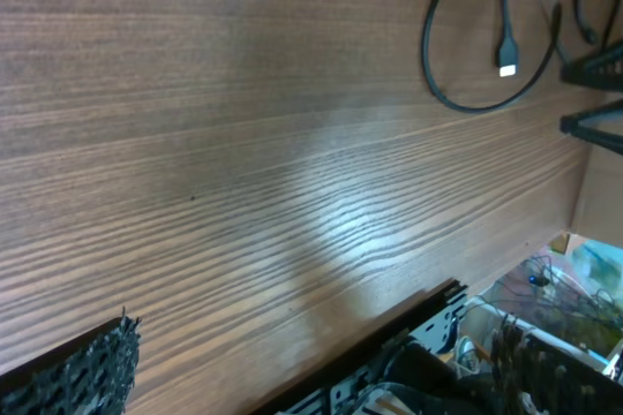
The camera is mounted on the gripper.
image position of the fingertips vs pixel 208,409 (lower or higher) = higher
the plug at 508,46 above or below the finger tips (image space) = above
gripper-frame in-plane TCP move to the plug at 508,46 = 203 millimetres right, 53 millimetres up
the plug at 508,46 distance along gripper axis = 368 millimetres
